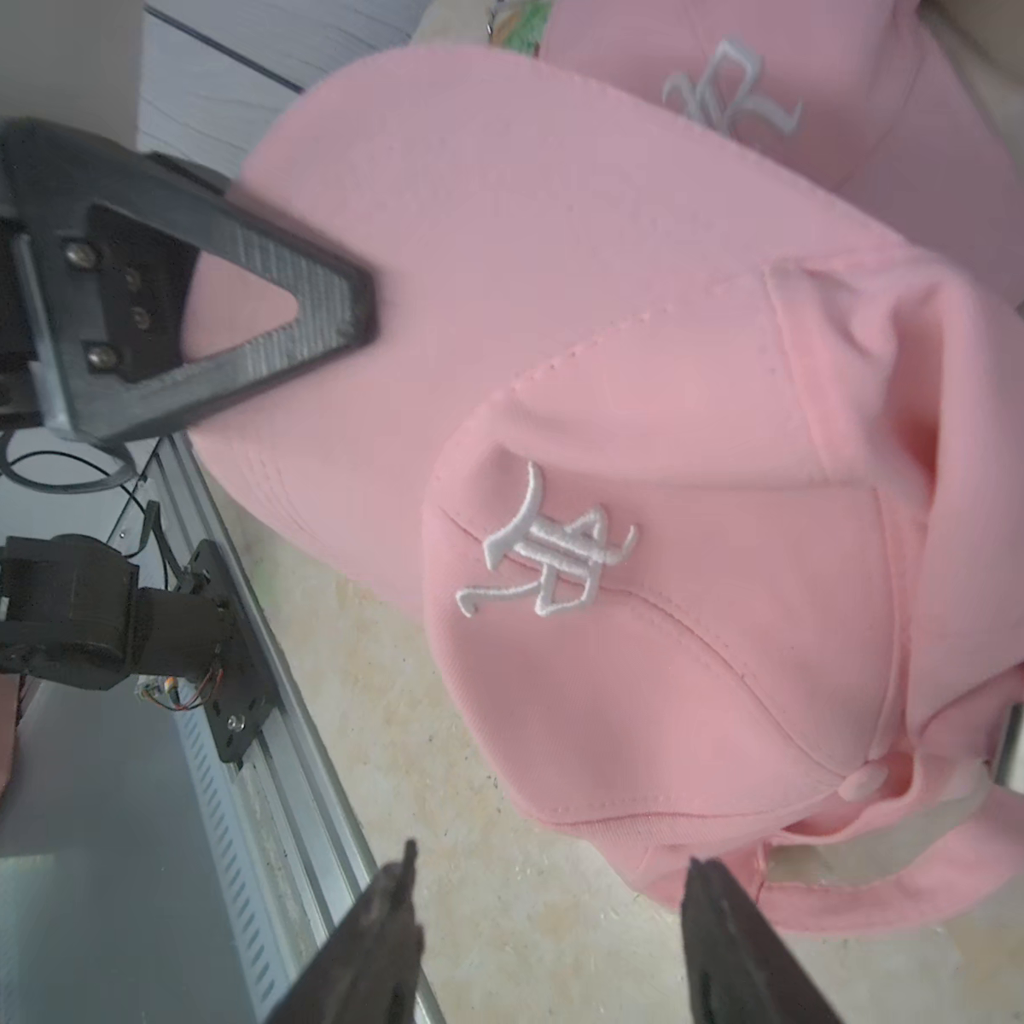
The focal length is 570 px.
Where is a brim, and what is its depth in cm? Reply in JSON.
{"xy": [539, 207], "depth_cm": 11.9}
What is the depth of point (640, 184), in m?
0.112
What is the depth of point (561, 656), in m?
0.147
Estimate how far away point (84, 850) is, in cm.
54.1
